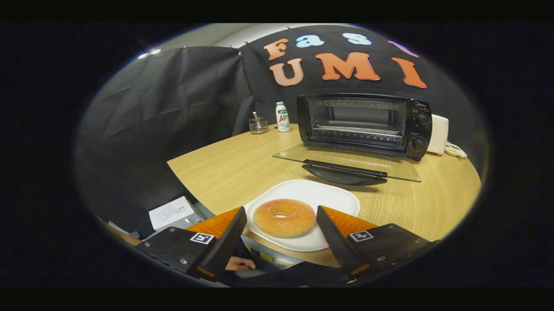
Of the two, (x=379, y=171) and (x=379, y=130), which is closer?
(x=379, y=171)

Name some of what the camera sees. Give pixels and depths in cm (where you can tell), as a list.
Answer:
- wooden table (225, 168): 39.0 cm
- wire holder (258, 125)
- white appliance (437, 133)
- white plate (328, 199): 20.8 cm
- black toaster oven (363, 123): 43.1 cm
- white box (170, 212)

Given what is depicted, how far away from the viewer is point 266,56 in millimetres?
878

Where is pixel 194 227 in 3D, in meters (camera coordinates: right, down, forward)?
(-0.074, 0.068, 0.087)

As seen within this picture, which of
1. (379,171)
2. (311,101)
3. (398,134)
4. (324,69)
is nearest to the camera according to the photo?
(379,171)

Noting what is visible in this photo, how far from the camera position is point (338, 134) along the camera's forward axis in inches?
15.25

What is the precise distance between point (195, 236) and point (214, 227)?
1.13 inches

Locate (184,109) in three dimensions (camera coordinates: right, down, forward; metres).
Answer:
(-0.743, -0.426, 0.810)

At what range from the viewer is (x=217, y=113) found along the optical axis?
1044 mm

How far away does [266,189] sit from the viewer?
0.27 metres

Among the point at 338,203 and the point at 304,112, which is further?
the point at 304,112

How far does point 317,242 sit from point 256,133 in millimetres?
758

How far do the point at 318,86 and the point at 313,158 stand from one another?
0.75 meters

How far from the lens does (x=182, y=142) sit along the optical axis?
0.87 m

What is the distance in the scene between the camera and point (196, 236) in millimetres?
67

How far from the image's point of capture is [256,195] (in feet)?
0.84

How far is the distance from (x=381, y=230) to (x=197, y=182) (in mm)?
397

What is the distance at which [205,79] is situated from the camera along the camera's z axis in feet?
2.77
